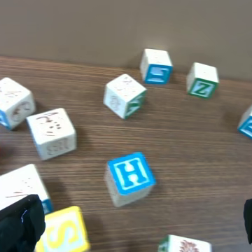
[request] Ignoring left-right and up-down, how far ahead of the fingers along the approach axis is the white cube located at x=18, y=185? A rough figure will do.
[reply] 5 centimetres
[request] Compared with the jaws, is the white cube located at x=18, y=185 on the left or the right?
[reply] Left
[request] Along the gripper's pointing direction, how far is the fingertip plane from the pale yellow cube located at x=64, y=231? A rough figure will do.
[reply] 3 centimetres
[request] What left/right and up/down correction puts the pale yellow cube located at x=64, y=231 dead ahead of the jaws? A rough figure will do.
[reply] Left by 5 centimetres; down by 5 centimetres
